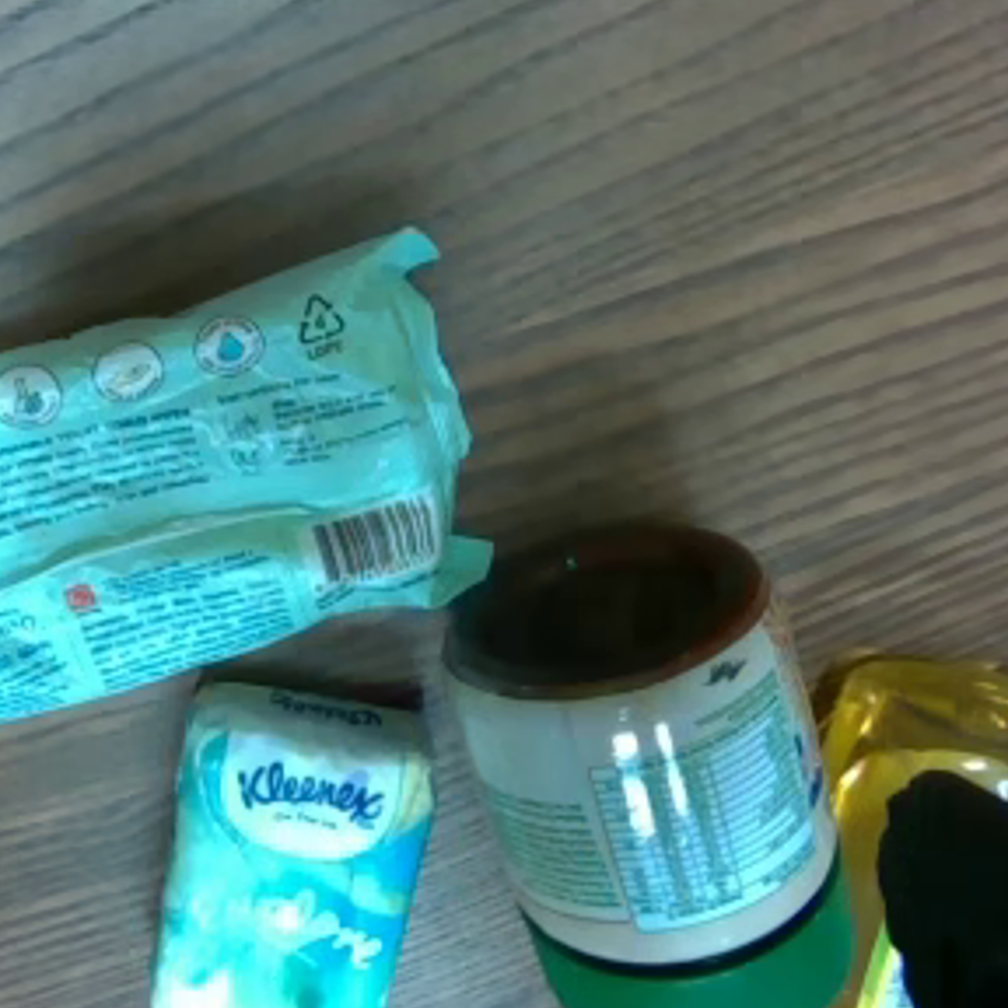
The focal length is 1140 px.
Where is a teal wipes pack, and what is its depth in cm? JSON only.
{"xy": [302, 785], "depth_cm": 23.1}
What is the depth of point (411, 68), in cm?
22.5
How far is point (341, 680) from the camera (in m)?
0.26
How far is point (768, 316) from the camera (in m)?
0.24
